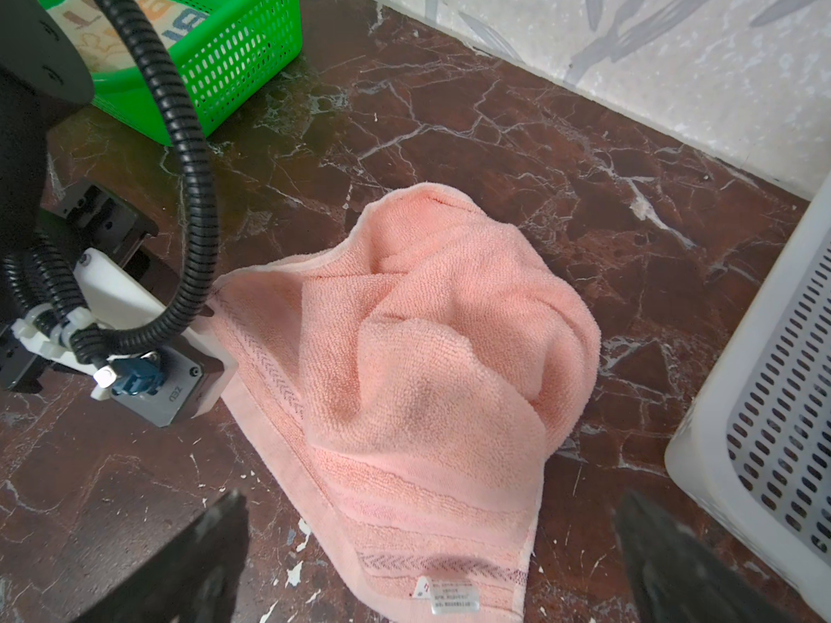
Prompt: Is the barcode tag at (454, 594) to the left or right of the gripper in the image?
Response: right

Prompt: To get to the barcode tag, which way along the depth axis does the green basket at (236, 51) move, closer to the camera or farther from it?
Response: closer

Prompt: For a robot that picked up the green basket at (236, 51), which way would it carry it to reach the barcode tag, left or right in the frame?
Response: right

Prompt: The barcode tag stays where it is. Does the green basket at (236, 51) need to move up or down in the image to get there?
Response: down

